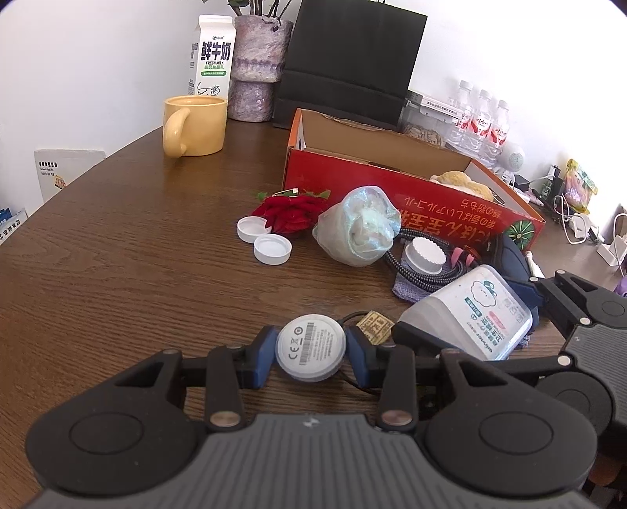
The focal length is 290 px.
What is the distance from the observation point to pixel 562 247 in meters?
0.451

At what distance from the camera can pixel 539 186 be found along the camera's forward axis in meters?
0.676

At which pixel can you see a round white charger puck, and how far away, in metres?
(310, 347), 0.143 metres

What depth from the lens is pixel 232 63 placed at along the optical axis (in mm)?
481

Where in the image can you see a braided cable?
[396, 262]

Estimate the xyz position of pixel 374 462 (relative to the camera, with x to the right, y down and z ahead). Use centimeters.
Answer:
(1.2, 3.8, 4.5)

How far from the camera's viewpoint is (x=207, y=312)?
180 millimetres

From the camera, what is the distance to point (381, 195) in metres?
0.227

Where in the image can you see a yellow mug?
[196,125]

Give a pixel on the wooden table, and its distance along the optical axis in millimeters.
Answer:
[137,274], 190 millimeters

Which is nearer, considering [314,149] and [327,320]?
[327,320]

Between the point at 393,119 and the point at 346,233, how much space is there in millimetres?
456

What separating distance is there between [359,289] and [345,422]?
0.563 feet

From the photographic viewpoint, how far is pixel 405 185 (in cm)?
26.0

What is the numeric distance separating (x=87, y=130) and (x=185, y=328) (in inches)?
36.48

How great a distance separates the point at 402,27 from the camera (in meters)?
0.419

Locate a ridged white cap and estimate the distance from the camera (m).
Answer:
(425, 255), 0.251 m

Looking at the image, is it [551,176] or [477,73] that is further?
[551,176]

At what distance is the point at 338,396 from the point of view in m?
0.153

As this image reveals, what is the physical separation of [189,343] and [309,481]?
0.138 m

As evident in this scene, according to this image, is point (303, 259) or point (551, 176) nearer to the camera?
point (303, 259)

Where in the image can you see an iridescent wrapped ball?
[359,227]

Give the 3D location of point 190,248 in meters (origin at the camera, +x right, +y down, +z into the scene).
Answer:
(-0.099, -0.011, 0.224)
